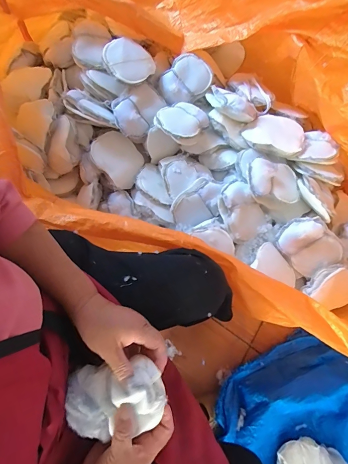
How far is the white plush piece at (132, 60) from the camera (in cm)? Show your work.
Edges: (108, 42), (146, 79)
True size: about 16.4 cm
Size in the image = sqrt((146 - 108)^2 + (79 - 42)^2) = 53 px
Focal length: about 290 px
Distance = focal length * true size / size in the image = 290 * 16.4 / 53 = 89.7 cm
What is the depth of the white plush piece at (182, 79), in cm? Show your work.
Edges: (159, 79), (212, 79)
True size: about 17.8 cm
Size in the image = 212 - 159 = 53 px
Distance = focal length * true size / size in the image = 290 * 17.8 / 53 = 97.4 cm
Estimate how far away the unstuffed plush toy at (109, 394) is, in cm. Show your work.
Edges: (65, 399), (167, 399)
True size: about 12.9 cm
Size in the image = 167 - 65 = 102 px
Distance = focal length * true size / size in the image = 290 * 12.9 / 102 = 36.7 cm
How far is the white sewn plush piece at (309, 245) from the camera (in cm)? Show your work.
Edges: (292, 222), (328, 267)
True size: about 16.4 cm
Size in the image = sqrt((328 - 292)^2 + (267 - 222)^2) = 58 px
Distance = focal length * true size / size in the image = 290 * 16.4 / 58 = 82.0 cm
